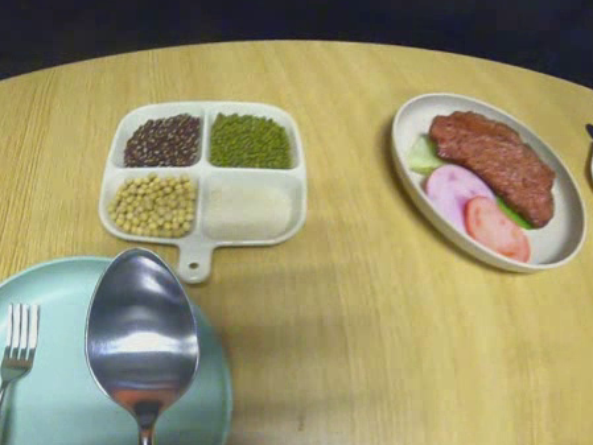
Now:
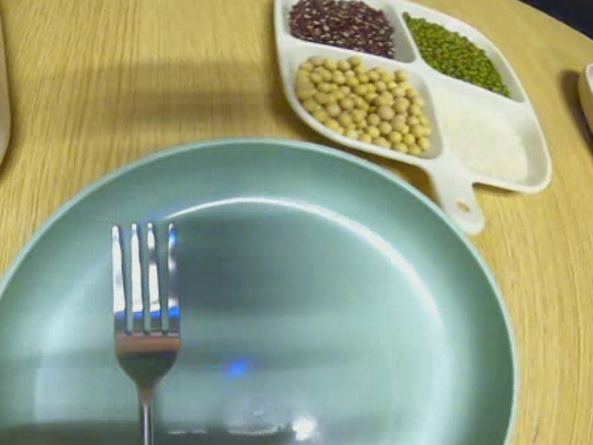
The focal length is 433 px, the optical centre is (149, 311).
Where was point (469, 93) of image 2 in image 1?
[243, 175]
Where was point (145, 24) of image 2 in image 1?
[40, 168]
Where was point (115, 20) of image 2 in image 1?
[24, 166]
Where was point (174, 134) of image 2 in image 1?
[45, 243]
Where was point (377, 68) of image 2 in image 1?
[168, 177]
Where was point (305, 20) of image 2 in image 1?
[133, 146]
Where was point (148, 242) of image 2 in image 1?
[17, 303]
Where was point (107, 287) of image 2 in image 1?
[0, 327]
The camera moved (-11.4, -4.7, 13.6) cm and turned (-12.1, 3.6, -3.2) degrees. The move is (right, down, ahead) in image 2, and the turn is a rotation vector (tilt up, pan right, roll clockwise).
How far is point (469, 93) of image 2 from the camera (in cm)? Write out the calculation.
In image 1: (243, 175)
Lens distortion: too large to triangulate
Estimated depth ≈ 16.2 cm
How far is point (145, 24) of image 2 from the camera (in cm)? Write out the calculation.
In image 1: (40, 168)
Lens distortion: too large to triangulate
Estimated depth ≈ 20.1 cm
